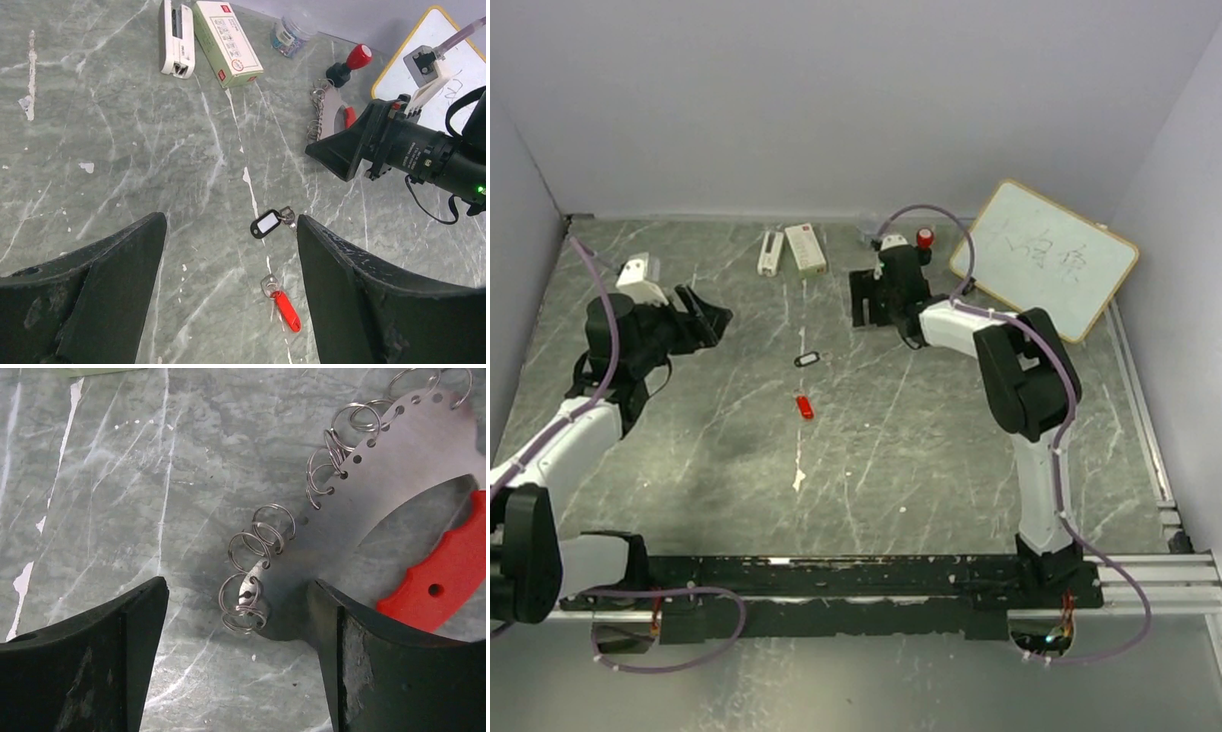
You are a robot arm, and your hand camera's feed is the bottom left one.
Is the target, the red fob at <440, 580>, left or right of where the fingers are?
Right.
